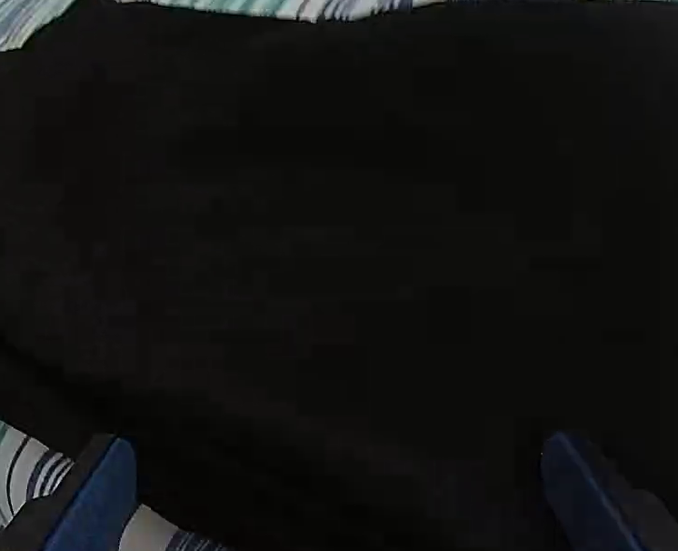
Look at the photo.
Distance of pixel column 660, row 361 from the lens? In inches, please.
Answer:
4.0 in.
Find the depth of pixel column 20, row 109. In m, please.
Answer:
Somewhere near 0.254 m.
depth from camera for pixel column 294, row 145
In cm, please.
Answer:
Close to 17.5 cm.
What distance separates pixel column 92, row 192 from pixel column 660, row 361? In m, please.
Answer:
Estimated: 0.193 m.
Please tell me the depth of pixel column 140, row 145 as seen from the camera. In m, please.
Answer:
About 0.200 m.
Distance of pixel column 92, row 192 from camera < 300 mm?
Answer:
Yes.
